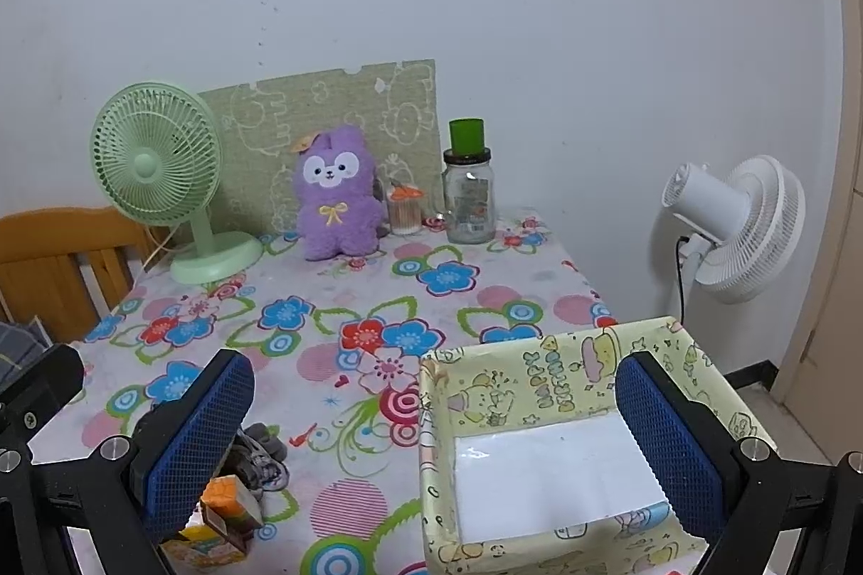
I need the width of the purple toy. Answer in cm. 12.4
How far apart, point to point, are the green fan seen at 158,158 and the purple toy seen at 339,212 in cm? 28.5
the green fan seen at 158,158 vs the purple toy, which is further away purple toy
